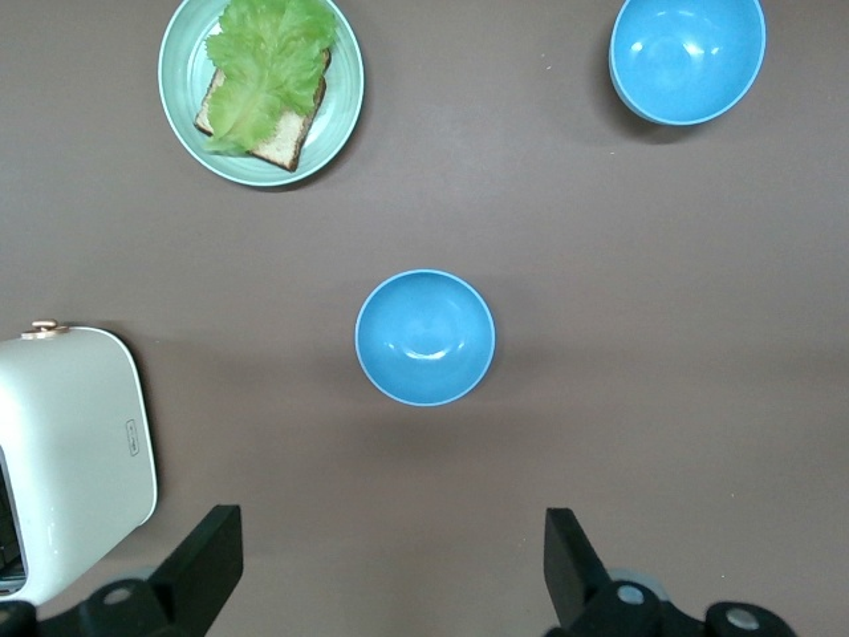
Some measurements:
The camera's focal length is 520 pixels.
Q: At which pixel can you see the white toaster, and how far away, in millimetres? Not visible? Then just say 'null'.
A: (66, 453), 445mm
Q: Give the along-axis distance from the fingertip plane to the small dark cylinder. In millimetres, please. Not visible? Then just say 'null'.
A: null
